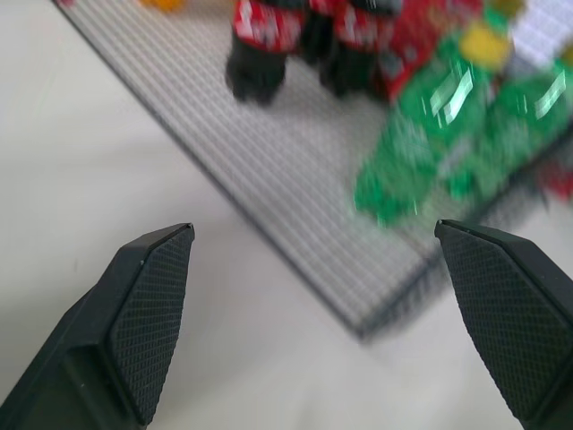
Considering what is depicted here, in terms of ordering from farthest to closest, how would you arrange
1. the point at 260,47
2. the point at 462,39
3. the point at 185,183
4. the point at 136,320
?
the point at 260,47
the point at 185,183
the point at 462,39
the point at 136,320

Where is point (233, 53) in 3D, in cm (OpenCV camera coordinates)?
(-5.0, -16.5, 36.0)

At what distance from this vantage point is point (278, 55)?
350mm

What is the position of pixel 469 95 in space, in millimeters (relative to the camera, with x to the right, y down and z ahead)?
(124, -79, 232)

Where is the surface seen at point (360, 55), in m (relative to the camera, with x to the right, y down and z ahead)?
(0.089, -0.180, 0.397)

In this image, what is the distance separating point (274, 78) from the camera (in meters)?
0.365

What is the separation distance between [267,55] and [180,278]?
310mm

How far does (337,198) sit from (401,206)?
6.2cm

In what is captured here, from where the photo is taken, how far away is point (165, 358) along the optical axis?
0.077m

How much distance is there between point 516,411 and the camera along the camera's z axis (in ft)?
0.227

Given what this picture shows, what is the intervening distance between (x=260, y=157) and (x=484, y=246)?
26.0 cm

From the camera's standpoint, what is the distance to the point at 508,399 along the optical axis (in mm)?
72

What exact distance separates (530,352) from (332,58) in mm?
395

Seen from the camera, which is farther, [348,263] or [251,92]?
[251,92]

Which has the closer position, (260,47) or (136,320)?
(136,320)

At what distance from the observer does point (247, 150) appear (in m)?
0.325

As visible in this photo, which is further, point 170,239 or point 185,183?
point 185,183

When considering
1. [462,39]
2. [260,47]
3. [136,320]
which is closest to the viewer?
[136,320]

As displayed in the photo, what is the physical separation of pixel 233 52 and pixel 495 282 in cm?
35.0

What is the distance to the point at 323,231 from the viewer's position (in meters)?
0.288

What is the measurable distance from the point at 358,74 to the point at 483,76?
20.8 centimetres

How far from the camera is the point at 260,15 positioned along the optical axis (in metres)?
0.325

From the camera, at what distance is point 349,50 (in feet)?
1.284
